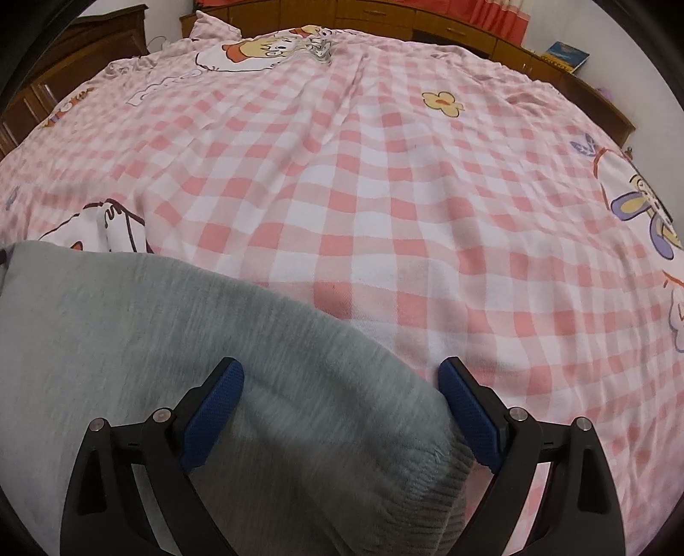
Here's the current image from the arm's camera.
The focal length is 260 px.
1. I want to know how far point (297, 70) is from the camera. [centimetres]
23.2 centimetres.
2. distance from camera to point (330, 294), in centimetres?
11.2 centimetres.
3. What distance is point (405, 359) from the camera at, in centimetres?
10.5 centimetres.
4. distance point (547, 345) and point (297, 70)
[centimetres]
35.8 centimetres.
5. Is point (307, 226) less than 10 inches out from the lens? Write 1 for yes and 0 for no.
1
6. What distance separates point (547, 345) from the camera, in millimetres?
111 millimetres.
